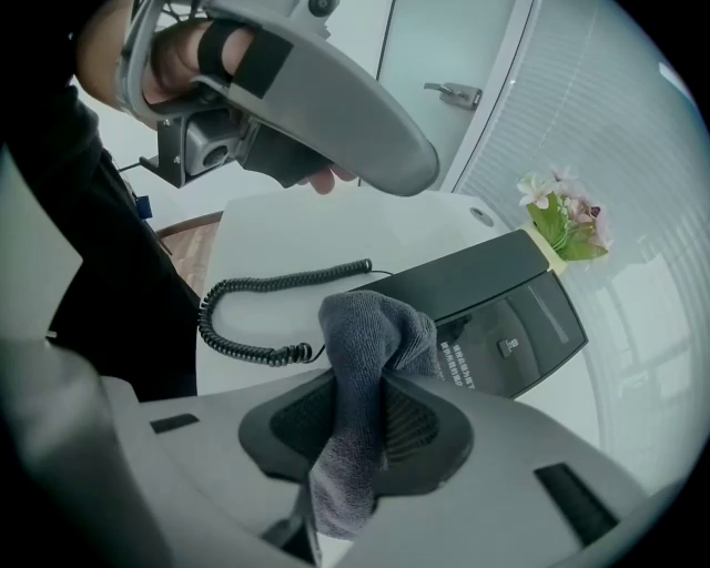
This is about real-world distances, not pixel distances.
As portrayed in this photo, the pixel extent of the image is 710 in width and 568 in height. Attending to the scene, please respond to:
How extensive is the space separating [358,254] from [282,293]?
3.85 inches

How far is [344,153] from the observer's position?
48mm

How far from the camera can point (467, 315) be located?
105 mm

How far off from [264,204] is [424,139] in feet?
0.86

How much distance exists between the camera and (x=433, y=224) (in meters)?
0.26

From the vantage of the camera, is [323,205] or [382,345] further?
[323,205]

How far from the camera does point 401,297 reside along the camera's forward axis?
122 mm

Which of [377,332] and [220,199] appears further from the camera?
[220,199]

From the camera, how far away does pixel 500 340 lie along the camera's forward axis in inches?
3.61

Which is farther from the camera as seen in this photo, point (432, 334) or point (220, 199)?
point (220, 199)

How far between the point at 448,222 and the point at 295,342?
0.31 metres

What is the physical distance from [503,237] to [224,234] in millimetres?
319

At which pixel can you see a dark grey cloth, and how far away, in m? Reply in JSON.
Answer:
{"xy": [372, 338], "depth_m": 0.098}

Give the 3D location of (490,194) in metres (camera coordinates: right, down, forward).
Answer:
(0.390, -0.258, 0.374)

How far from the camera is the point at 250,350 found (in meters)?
0.12

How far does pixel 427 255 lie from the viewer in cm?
21.7

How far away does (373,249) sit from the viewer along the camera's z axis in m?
0.21

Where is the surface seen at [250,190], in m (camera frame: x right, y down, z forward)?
(-0.875, -0.770, 1.139)
